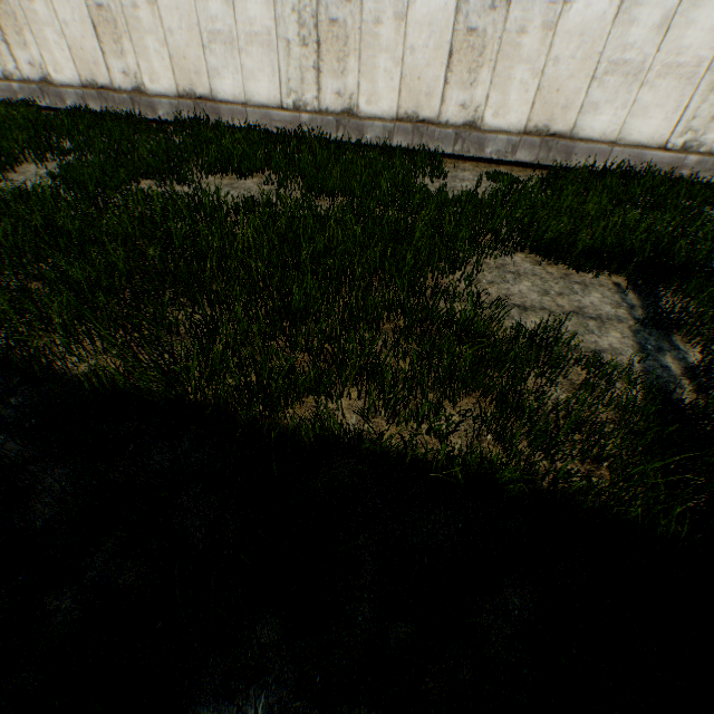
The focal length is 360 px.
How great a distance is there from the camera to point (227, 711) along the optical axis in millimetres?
1905

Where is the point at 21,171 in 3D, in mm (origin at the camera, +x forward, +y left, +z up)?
(8188, 7689, 4260)

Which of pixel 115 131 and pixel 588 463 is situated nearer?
pixel 588 463

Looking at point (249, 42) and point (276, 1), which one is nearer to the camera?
point (276, 1)

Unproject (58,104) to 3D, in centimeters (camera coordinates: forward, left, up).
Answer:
(1294, 1081, 916)

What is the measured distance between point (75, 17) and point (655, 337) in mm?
17521

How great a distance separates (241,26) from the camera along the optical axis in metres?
10.2

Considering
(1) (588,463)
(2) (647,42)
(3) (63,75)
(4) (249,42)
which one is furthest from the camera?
(3) (63,75)

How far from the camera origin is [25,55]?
1217cm

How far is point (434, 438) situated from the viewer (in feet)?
10.8

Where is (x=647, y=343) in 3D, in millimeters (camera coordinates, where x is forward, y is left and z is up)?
(4543, -3698, 177)

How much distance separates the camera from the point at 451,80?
985 cm

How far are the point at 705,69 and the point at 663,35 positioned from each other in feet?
4.47

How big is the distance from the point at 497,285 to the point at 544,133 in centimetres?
767

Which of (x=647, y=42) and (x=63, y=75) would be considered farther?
(x=63, y=75)

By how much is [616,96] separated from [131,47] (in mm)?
14285

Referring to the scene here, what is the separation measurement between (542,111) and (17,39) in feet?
55.8

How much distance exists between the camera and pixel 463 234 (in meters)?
6.22

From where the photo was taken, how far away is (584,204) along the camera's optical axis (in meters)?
7.41

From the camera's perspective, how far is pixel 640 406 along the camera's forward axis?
3.71m

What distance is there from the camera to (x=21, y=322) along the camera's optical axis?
13.3ft

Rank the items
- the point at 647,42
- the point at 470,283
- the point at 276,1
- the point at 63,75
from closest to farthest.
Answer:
the point at 470,283
the point at 647,42
the point at 276,1
the point at 63,75

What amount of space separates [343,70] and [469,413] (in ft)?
36.8
